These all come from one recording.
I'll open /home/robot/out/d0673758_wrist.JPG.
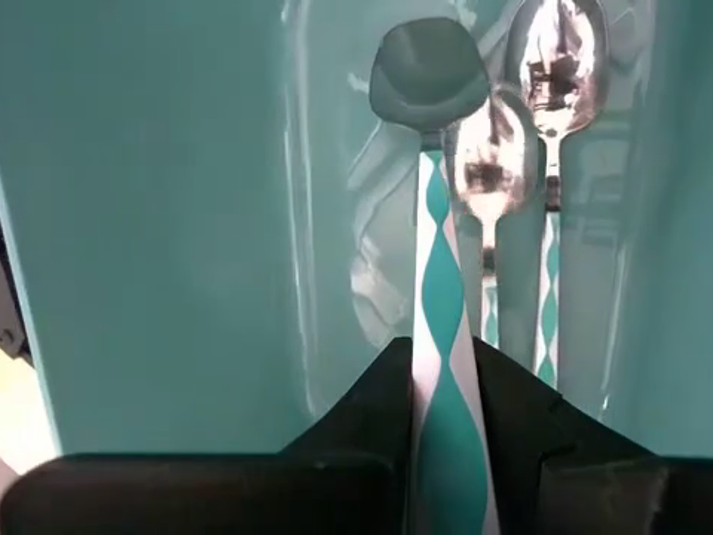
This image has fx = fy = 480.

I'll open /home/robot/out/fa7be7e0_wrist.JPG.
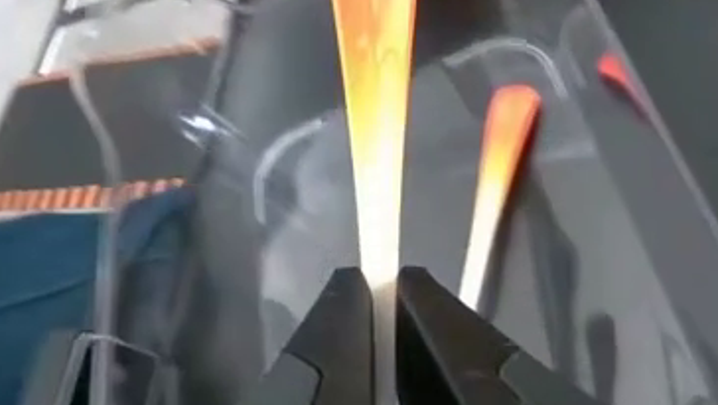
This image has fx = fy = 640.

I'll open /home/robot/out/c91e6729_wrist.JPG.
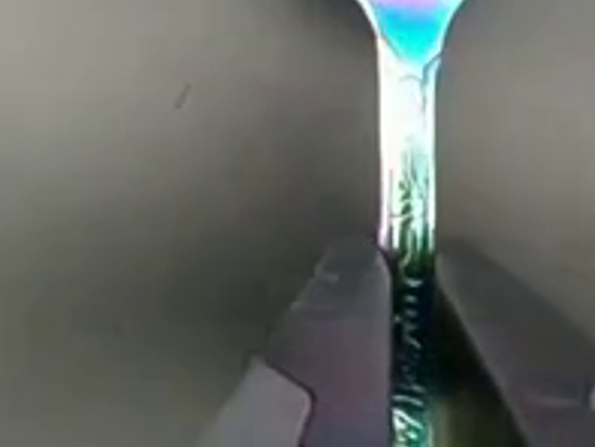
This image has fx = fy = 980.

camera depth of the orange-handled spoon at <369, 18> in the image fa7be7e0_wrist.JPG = 12.5 cm.
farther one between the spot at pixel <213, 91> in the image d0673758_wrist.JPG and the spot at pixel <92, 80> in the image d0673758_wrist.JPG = The spot at pixel <213, 91> in the image d0673758_wrist.JPG.
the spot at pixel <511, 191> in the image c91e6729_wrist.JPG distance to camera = 14.7 cm.
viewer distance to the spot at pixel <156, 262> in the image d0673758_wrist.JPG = 16.1 cm.
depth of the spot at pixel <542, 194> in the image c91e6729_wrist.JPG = 14.7 cm.
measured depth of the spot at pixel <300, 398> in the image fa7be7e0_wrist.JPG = 6.2 cm.
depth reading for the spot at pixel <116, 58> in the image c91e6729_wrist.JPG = 14.8 cm.
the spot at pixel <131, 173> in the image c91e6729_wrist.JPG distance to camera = 14.9 cm.
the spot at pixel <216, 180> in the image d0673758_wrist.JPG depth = 18.1 cm.
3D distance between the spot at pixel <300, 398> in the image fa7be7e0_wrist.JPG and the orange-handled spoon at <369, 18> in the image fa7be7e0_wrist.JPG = 8.4 cm.
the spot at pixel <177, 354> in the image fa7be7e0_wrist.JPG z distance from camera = 28.4 cm.
